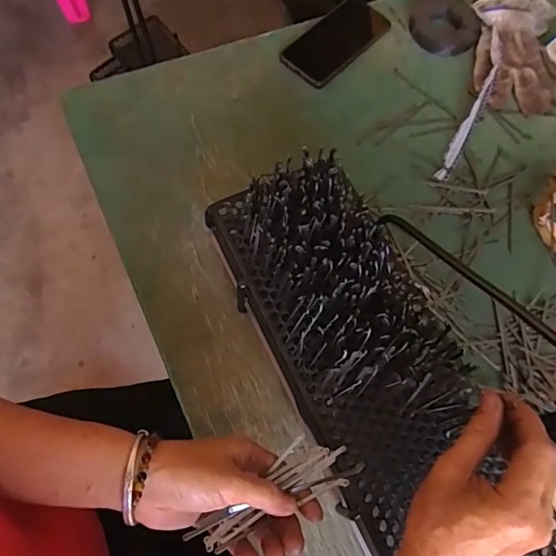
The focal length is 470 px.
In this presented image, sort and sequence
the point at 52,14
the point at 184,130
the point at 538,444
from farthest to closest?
the point at 52,14 > the point at 184,130 > the point at 538,444

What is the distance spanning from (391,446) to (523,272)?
289 millimetres

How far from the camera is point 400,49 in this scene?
67.0 centimetres

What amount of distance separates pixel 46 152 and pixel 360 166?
1099 millimetres

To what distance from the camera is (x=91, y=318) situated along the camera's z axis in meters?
1.13

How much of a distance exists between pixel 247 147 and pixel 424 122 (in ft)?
0.78

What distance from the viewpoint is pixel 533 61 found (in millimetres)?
672

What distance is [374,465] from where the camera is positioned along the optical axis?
0.39 m

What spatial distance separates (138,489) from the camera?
0.30m

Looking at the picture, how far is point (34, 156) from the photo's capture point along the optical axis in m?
1.33

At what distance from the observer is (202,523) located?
0.34 m

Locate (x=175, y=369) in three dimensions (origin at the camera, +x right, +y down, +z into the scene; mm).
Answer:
(-104, 93, 468)

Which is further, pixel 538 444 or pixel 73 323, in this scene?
pixel 73 323

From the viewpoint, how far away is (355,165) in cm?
59.2

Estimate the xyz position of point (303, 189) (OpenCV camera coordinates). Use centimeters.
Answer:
(2.3, -7.9, 42.3)

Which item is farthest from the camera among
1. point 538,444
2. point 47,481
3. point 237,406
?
point 237,406

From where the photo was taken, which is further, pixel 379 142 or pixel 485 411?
pixel 379 142

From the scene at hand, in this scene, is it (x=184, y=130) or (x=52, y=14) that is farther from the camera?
(x=52, y=14)

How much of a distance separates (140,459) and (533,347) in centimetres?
42.7

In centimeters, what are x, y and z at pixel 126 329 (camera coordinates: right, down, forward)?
(-36.3, 12.5, 111.2)

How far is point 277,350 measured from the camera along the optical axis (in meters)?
0.40

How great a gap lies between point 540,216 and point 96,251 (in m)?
0.99

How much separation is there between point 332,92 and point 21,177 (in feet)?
3.33
